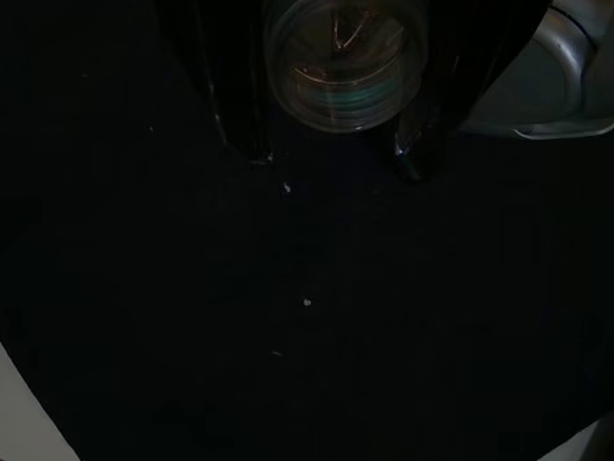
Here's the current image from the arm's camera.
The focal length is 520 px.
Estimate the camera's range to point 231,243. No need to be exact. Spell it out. twenty-six inches
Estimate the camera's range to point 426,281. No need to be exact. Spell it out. twenty-seven inches
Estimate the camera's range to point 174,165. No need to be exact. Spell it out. twenty-six inches
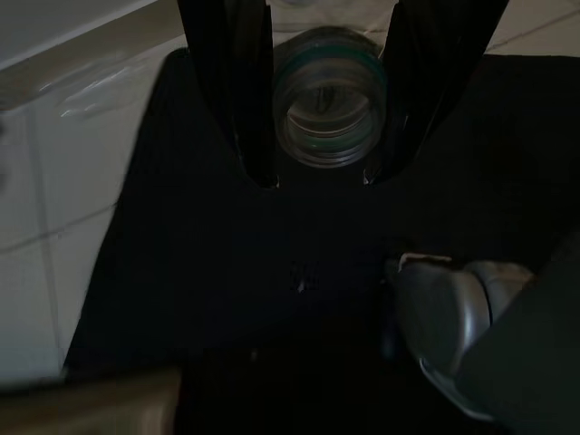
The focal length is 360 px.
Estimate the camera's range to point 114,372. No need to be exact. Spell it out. twenty-five inches
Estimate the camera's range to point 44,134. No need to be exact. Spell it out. thirty-two inches
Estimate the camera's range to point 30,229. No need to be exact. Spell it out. twenty-nine inches
